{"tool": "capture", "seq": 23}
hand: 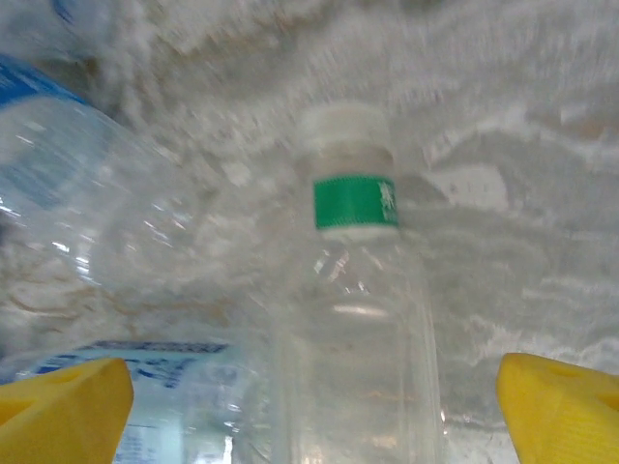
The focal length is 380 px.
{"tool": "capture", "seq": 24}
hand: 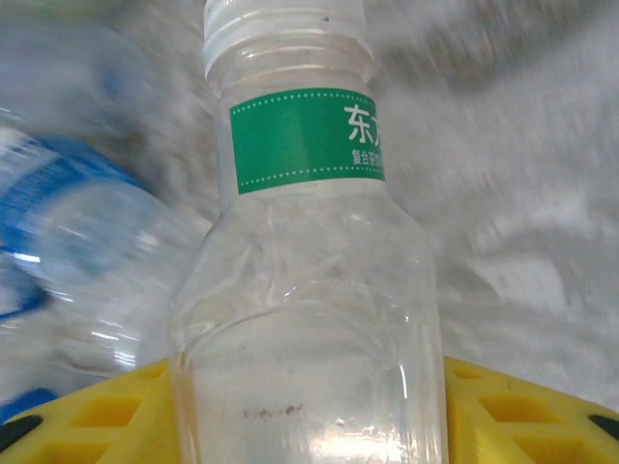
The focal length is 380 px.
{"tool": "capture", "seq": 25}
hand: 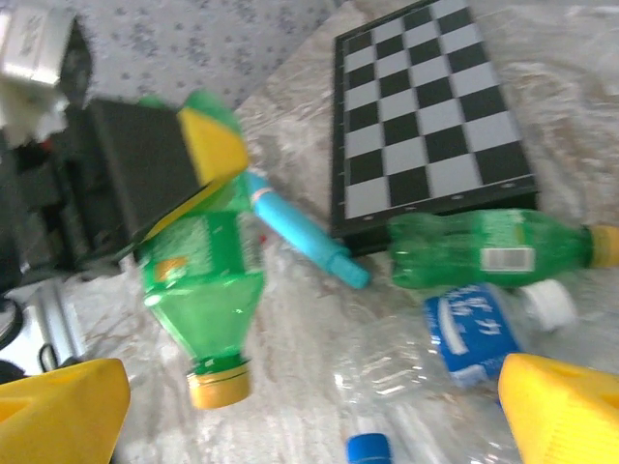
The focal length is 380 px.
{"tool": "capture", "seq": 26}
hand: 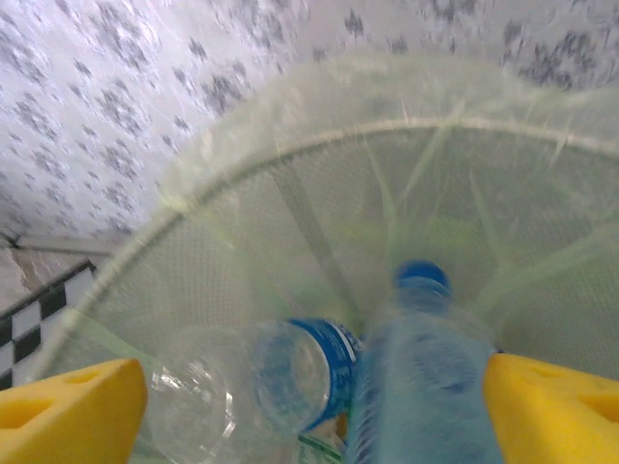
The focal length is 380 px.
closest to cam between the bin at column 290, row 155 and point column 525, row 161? point column 525, row 161
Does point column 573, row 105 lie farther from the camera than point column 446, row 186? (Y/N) N
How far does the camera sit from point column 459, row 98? 14.7 centimeters
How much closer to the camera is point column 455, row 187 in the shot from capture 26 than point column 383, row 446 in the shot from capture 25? 7.9 centimeters
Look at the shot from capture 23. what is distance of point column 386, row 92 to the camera 17.3 centimeters
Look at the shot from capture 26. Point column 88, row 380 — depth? 7.8 centimeters
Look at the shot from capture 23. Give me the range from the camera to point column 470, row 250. 16.1 centimeters
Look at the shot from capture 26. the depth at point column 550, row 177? 14.0 centimeters
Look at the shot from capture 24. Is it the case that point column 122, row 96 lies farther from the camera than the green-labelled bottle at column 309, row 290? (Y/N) Y
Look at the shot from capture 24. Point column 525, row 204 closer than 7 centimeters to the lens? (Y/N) N
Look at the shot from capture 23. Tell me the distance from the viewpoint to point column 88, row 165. 20.4 centimeters
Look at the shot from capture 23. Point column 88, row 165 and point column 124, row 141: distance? 2.3 centimeters
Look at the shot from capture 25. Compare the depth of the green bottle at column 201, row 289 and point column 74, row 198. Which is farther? the green bottle at column 201, row 289
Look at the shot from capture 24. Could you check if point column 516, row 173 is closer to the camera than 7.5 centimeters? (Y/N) N
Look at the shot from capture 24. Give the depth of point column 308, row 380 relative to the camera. 6.4 centimeters
